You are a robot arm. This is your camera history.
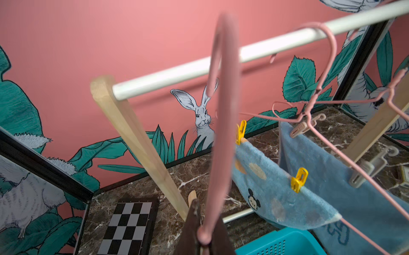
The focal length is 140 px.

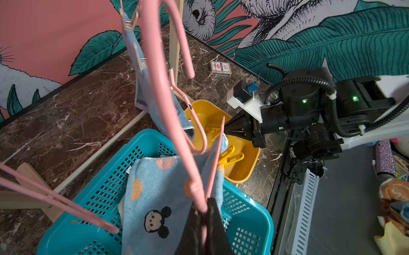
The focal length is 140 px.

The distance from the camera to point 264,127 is 31 cm.
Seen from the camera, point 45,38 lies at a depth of 39 cm.
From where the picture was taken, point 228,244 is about 6 cm away.
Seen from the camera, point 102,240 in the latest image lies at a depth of 31 cm.
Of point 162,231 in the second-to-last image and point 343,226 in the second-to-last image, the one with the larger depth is point 162,231 in the second-to-last image.
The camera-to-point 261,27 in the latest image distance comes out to 59 cm.
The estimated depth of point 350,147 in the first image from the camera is 34 cm.
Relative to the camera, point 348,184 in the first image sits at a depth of 24 cm.
